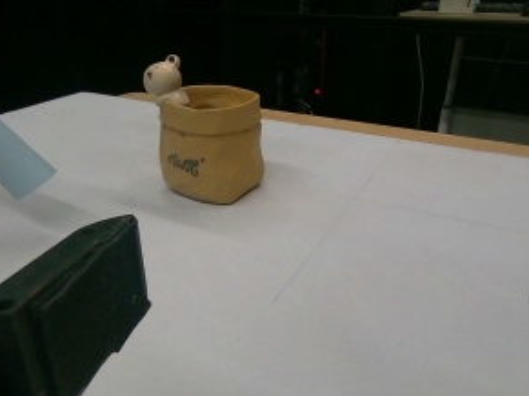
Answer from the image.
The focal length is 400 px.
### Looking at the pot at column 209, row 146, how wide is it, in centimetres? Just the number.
7.7

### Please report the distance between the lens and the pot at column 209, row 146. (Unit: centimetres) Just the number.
28.6

